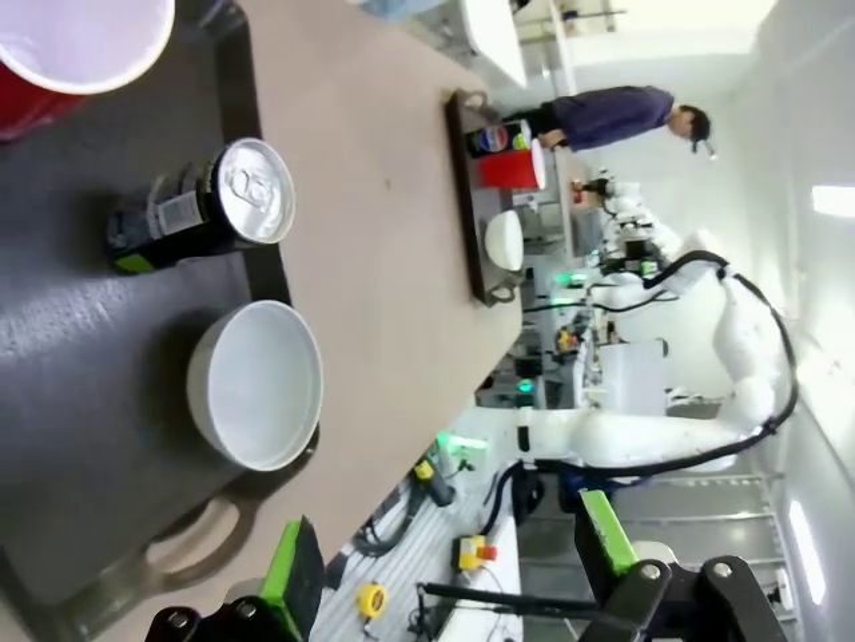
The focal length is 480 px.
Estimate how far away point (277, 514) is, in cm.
39.2
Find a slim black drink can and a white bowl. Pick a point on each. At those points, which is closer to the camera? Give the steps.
Slim black drink can: at (230, 203), depth: about 20.0 cm
White bowl: at (254, 375), depth: about 34.6 cm
Compare the depths: 20.0 < 34.6
Closer to the camera: slim black drink can
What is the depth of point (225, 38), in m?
0.306
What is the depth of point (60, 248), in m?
0.219
